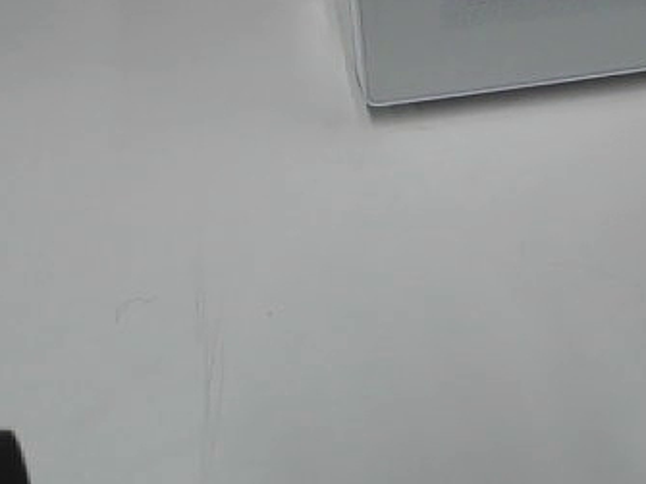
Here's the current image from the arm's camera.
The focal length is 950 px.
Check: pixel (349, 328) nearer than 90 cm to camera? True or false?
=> true
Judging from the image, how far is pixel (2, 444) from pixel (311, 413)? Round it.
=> ~31 cm
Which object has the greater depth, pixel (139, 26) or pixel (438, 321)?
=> pixel (139, 26)
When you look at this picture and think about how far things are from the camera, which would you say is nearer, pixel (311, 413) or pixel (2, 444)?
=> pixel (2, 444)
